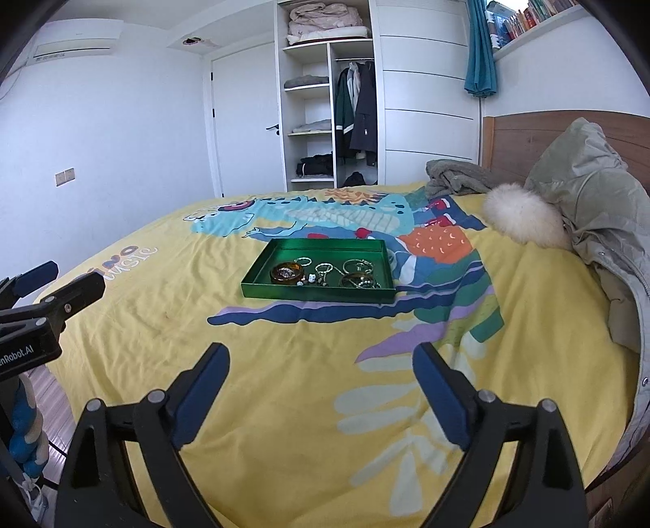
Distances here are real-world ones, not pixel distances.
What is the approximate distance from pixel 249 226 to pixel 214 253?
22.0cm

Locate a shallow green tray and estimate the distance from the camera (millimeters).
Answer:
(260,291), 484 millimeters

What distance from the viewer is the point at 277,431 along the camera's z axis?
253 millimetres

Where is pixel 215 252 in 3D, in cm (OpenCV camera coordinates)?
(-31.1, -6.4, 68.6)

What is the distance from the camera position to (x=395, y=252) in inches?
23.02

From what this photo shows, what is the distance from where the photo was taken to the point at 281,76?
142.3 centimetres

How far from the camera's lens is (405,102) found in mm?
1322

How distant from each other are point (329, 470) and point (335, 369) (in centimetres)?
14.7

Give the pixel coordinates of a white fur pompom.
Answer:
(524, 217)

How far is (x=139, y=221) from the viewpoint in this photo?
169.6 centimetres

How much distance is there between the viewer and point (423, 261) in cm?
53.7

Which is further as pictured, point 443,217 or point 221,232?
point 221,232

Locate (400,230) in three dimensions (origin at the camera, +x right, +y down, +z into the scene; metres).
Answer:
(0.243, -0.132, 0.737)

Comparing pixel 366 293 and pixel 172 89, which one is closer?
pixel 366 293

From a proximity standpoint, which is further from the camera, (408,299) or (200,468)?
(408,299)

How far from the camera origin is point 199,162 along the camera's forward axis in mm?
2306

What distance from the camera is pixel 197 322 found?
0.438 metres

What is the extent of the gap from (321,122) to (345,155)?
0.394m

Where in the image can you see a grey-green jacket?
(601, 228)

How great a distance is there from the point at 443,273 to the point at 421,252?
11.7 centimetres

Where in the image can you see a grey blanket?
[455, 177]
